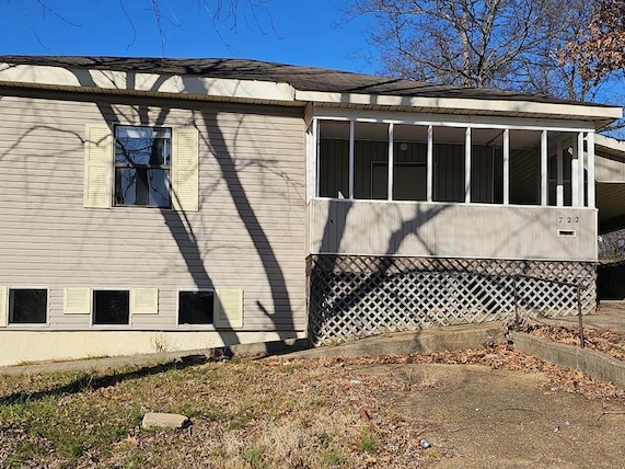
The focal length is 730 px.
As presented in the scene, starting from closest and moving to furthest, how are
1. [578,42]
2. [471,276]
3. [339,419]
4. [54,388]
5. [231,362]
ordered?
[339,419] < [54,388] < [231,362] < [471,276] < [578,42]

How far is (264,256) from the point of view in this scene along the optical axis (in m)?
13.5

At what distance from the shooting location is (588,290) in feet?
44.1

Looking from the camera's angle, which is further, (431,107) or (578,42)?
(578,42)

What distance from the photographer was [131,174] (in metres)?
13.4

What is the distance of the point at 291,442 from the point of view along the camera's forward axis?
6138 millimetres

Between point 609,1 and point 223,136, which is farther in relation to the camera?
point 609,1

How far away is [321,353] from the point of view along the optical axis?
1127 cm

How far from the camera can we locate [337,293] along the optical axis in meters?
12.8

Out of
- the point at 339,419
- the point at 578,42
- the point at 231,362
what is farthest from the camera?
the point at 578,42

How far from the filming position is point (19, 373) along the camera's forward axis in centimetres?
1173

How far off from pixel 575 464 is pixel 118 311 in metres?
9.26

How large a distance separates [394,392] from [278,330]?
5.66 metres

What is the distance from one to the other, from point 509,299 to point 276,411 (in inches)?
277

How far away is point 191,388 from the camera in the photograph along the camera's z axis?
8.77m

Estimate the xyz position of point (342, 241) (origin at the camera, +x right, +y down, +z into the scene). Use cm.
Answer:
(53, 14, 1285)

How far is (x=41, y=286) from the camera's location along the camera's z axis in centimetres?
1289

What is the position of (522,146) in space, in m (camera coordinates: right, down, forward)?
(4.52, -1.88, 15.63)

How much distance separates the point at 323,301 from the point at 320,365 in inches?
106

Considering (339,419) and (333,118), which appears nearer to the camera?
(339,419)

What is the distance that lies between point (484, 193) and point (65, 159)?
859cm

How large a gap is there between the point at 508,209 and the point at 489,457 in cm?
807

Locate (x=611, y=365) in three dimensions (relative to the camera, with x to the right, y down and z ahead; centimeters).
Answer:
(324, 142, 768)
